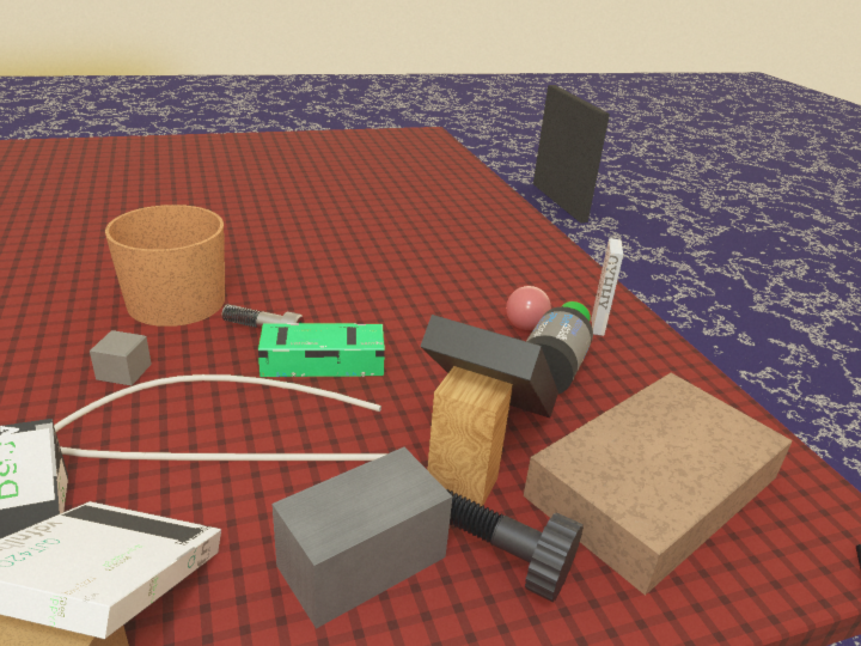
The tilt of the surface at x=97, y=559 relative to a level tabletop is 31 degrees.
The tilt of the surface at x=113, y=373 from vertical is 0 degrees.
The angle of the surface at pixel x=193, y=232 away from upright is 4 degrees.
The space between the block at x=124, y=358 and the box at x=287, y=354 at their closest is 9.1 cm.
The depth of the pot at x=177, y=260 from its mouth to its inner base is 7.6 cm.
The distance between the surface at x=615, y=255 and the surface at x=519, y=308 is 9.9 cm.
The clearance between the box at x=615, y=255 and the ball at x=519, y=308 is 4.4 cm.
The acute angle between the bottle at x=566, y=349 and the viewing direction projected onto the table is 22 degrees.
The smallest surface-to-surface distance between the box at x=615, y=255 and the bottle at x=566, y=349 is 1.8 cm.
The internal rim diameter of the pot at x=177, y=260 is 9.6 cm.
